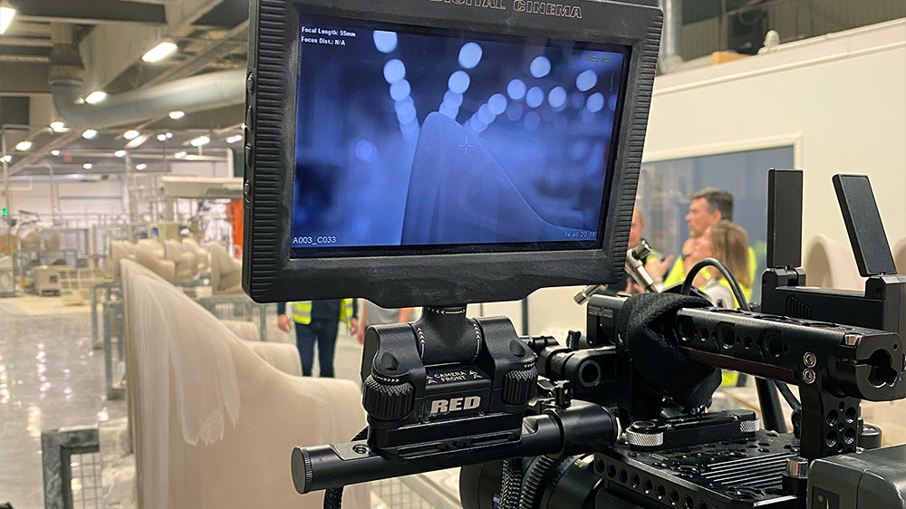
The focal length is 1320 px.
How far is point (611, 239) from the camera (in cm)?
68.9
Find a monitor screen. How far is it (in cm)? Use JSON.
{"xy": [450, 139], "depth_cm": 63.8}
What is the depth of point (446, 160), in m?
0.64
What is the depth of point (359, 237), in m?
0.62
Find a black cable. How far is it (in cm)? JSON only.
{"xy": [745, 307], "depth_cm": 72.7}
